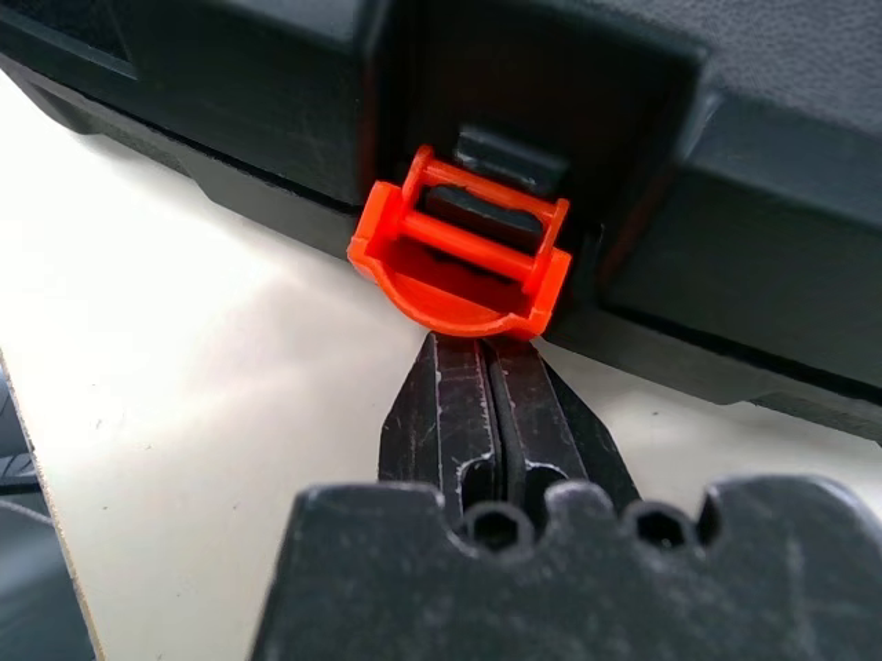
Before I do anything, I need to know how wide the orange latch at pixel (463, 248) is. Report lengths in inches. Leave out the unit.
1.1

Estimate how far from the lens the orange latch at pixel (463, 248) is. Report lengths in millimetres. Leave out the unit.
72

